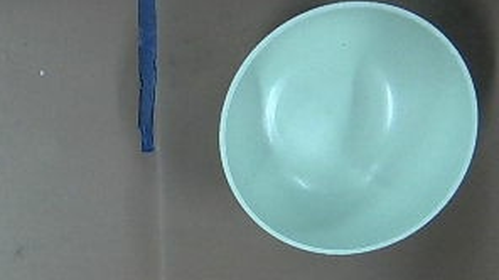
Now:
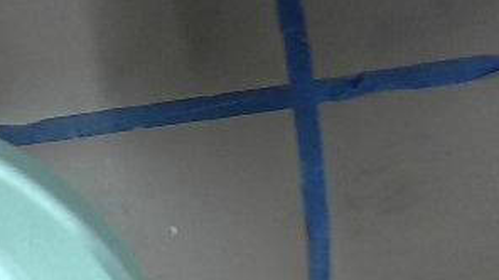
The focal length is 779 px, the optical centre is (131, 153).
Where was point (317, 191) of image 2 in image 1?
[150, 51]
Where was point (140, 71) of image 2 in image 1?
out of view
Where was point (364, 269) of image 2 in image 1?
[179, 112]
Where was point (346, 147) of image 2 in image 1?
[173, 19]
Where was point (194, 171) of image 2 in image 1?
[61, 27]
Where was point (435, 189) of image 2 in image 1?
[233, 56]
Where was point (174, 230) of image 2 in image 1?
[42, 72]
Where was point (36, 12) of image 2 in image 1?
out of view
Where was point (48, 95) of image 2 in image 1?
out of view
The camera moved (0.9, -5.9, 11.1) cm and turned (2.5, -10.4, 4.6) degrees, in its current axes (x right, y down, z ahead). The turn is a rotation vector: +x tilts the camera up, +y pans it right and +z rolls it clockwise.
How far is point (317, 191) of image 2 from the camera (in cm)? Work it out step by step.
In image 1: (150, 51)
Lens distortion: small
With the camera's turn undone = (150, 51) rotated by (-2.5, 10.4, -4.6) degrees = (286, 77)
Shift in y = 77 − 191 = -114 px
Pixels from centre = 77 − 153 = -76 px
Depth = (focal length × move down − pixels from centre × move ahead) / shift = (779 × (-5.9) − (-76) × 11.1) / (-114) = (-4596.1 − (-843.6)) / (-114) = -3752.5 / (-114) = 32.9 cm
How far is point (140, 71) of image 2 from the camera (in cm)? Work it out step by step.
In image 1: out of view, so can't triangulate
Depth by eye ≈ 32.5 cm
